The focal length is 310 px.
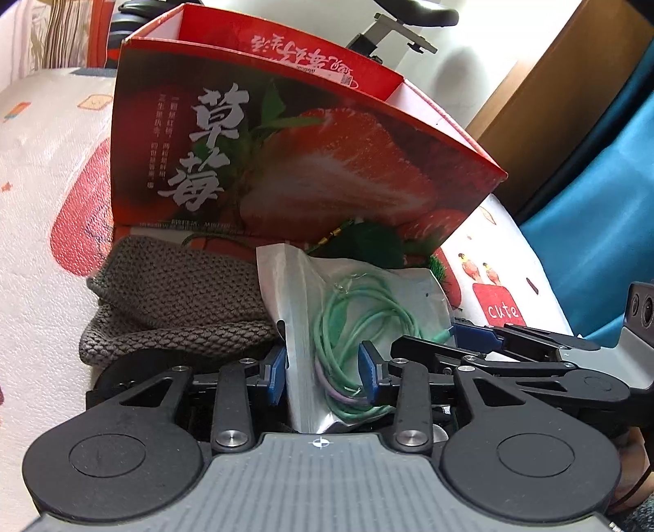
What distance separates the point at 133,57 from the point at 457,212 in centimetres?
27.1

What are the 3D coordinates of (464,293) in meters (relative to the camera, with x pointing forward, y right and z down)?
(0.312, 0.157, 0.021)

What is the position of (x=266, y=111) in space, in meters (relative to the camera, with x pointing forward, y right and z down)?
(0.142, -0.029, -0.086)

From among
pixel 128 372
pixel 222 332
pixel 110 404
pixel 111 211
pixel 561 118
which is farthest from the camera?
pixel 561 118

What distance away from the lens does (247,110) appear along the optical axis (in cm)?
13.9

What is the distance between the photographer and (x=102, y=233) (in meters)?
0.166

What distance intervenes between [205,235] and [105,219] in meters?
0.077

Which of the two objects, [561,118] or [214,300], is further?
[561,118]

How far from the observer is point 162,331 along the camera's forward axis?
0.422 ft

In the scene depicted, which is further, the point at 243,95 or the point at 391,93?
the point at 391,93

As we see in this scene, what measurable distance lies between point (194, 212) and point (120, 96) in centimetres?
9.4

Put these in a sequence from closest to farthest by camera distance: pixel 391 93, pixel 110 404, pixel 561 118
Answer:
pixel 110 404
pixel 391 93
pixel 561 118

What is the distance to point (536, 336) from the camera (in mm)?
184

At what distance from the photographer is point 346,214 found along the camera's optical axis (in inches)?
8.89

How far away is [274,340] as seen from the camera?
146mm

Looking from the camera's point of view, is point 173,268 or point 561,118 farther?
point 561,118

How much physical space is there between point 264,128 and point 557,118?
0.771 m

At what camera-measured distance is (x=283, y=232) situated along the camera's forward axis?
0.743 feet

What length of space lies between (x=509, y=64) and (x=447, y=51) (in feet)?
0.915

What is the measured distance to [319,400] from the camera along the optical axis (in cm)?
13.6

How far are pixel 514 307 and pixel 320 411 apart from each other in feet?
1.094

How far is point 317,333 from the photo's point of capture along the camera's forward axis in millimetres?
145

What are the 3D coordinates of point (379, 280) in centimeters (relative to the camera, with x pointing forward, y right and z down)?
(17.9, 3.4, 0.4)
